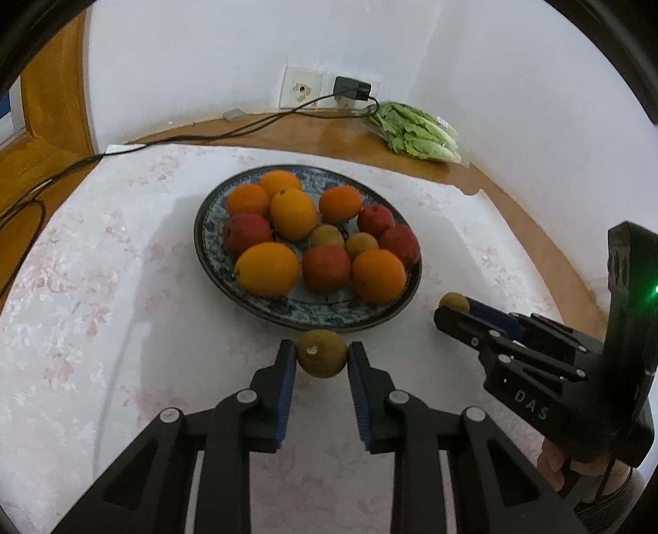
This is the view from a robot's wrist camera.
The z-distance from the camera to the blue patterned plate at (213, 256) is 153 mm.
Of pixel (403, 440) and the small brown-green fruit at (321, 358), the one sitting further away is the small brown-green fruit at (321, 358).
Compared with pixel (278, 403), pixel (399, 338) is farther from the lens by 92 mm.
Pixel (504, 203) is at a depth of 451 mm.
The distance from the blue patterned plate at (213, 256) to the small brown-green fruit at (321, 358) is 96 mm.
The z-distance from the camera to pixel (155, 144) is 255 mm.
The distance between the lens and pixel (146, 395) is 98 mm.
